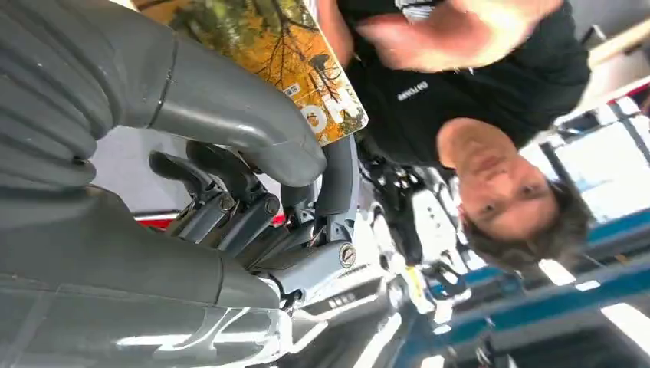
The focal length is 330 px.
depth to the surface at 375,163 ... 2.02 m
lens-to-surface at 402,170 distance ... 2.05 m
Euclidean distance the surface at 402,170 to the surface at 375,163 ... 0.17 m
